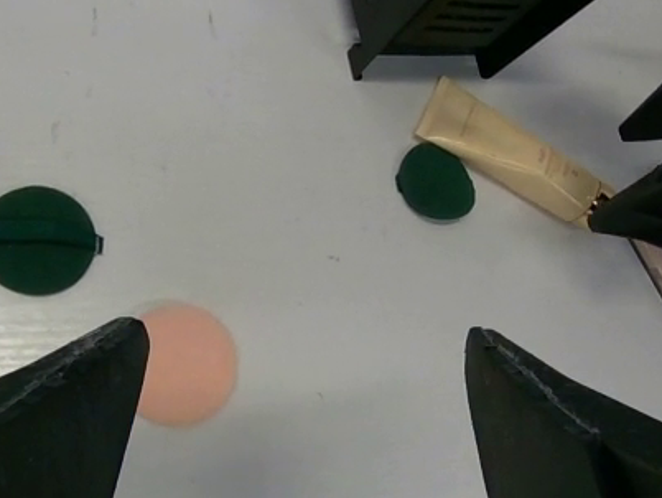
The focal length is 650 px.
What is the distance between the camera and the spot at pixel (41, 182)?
31.9 centimeters
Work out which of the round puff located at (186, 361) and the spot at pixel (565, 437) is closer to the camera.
the spot at pixel (565, 437)
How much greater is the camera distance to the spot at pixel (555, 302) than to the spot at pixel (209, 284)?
8.8 centimeters
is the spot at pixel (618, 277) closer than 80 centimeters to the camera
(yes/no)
yes
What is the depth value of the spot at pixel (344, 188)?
38.6 centimeters
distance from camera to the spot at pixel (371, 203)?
39.0 centimeters
